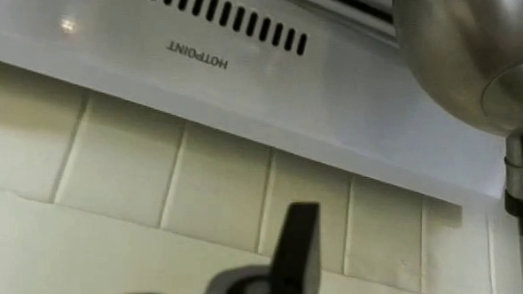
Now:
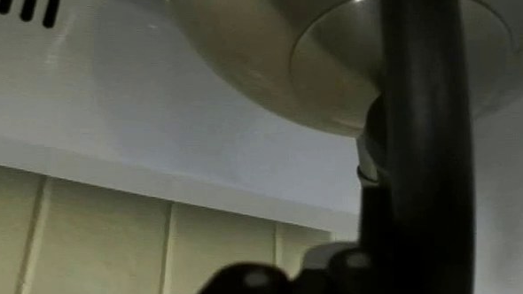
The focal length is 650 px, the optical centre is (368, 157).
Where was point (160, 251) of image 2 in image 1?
[344, 211]
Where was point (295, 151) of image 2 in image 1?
[448, 146]
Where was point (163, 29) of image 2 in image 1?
[365, 56]
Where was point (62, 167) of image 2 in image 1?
[300, 146]
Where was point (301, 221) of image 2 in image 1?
[448, 197]
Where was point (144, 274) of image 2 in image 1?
[334, 226]
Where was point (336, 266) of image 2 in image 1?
on the gripper
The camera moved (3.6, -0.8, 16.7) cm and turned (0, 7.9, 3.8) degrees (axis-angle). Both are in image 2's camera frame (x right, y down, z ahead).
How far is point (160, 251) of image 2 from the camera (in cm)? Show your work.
In image 1: (344, 211)
Lens distortion: small
Corrected for the turn = (344, 211) rotated by (0, -7.9, -3.8) degrees = (257, 216)
Parallax in x = 257 − 160 = 97 px
Pixels from centre = 257 − 368 = -111 px
Depth = (focal length × move right − pixels from centre × move ahead) / parallax = (650 × 3.6 − (-111) × 16.7) / 97 = (2340 − (-1853.7)) / 97 = 4193.7 / 97 = 43.2 cm
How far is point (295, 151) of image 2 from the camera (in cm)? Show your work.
In image 1: (448, 146)
Lens distortion: small
Corrected for the turn = (448, 146) rotated by (0, -7.9, -3.8) degrees = (357, 144)
Parallax in x = 357 − 295 = 62 px
Pixels from centre = 357 − 368 = -11 px
Depth = (focal length × move right − pixels from centre × move ahead) / parallax = (650 × 3.6 − (-11) × 16.7) / 62 = (2340 − (-183.7)) / 62 = 2523.7 / 62 = 40.7 cm
